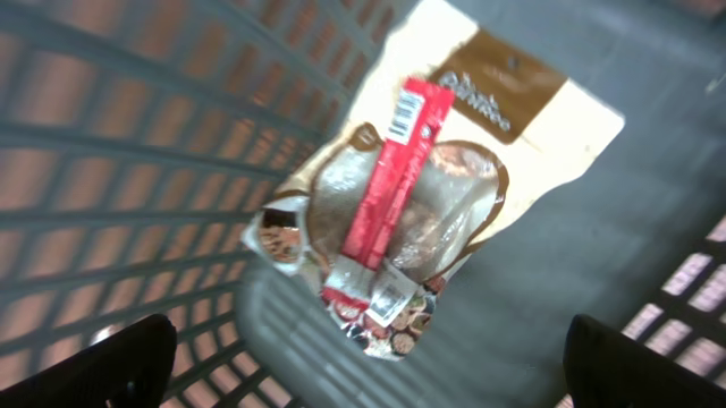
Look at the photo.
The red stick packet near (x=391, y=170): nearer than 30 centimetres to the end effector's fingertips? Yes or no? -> Yes.
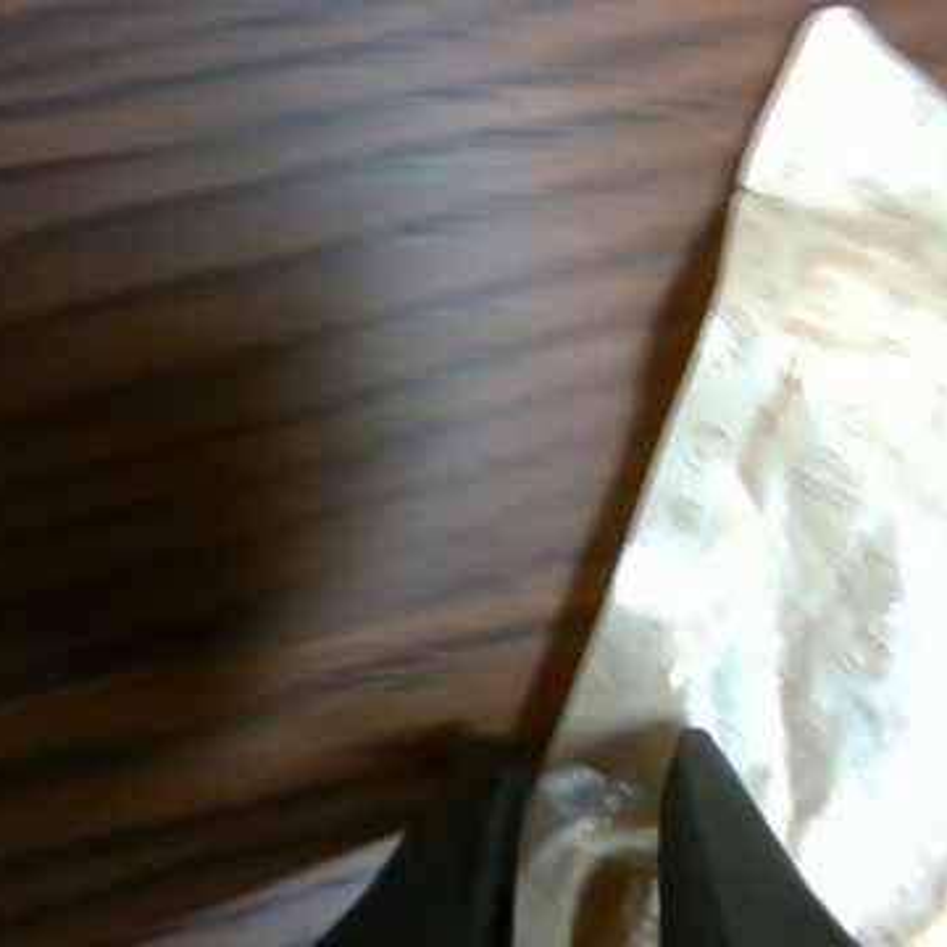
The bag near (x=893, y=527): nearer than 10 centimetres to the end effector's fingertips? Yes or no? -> Yes.
